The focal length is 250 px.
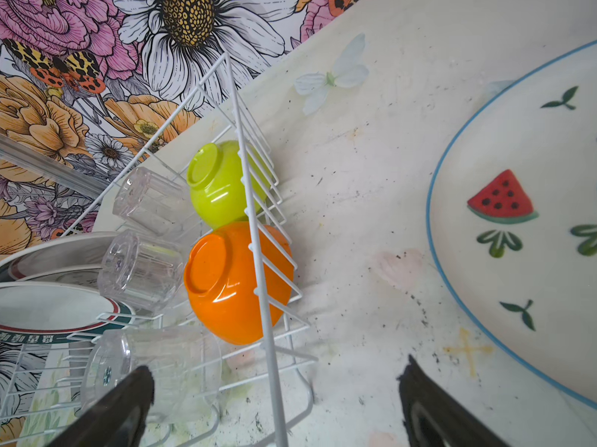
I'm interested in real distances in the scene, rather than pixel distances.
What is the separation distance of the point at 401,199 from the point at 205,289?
185mm

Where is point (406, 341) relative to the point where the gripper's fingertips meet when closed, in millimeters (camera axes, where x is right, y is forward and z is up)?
(87, 96, -25)

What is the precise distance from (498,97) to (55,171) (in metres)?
0.980

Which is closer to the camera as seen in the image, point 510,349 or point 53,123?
point 510,349

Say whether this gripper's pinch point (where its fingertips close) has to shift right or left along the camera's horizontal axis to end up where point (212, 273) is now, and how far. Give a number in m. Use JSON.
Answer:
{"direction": "left", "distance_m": 0.065}

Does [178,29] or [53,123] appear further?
[53,123]

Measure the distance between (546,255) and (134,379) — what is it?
219 millimetres

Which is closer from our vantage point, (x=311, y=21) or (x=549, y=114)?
(x=549, y=114)

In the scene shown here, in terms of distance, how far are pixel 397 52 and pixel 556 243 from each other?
0.234 m

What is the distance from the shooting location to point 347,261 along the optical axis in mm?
234

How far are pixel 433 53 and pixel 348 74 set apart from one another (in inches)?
3.66

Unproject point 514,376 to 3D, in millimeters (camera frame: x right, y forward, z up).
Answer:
(124, 154, -83)

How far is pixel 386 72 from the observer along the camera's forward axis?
0.970ft

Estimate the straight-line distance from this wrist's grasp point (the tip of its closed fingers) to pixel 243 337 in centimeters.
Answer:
13.0

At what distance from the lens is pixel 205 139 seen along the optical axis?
48.4cm

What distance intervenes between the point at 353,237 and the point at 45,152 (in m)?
0.881

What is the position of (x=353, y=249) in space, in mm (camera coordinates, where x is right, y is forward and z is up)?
(49, 236, -23)

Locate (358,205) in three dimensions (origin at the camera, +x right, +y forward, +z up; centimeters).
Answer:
(5.6, 25.0, 1.5)

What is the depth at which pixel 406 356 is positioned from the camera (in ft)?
0.601

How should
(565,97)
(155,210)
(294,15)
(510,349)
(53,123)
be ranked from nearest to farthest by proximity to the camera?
(510,349) < (565,97) < (155,210) < (294,15) < (53,123)

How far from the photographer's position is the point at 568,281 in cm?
15.3

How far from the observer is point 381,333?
7.76 inches

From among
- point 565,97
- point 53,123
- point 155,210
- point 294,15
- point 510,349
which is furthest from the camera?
point 53,123

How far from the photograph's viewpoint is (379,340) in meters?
0.196

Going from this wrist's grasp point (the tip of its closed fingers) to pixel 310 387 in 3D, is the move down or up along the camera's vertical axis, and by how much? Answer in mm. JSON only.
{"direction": "down", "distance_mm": 75}

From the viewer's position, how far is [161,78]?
0.479 m

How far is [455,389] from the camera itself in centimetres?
16.4
